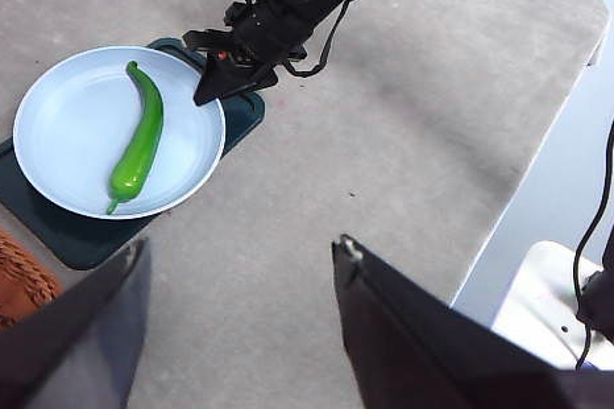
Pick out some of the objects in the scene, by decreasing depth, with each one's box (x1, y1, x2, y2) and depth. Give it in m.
1. light blue plate: [13, 46, 225, 219], 0.621 m
2. green chili pepper: [107, 61, 163, 214], 0.557 m

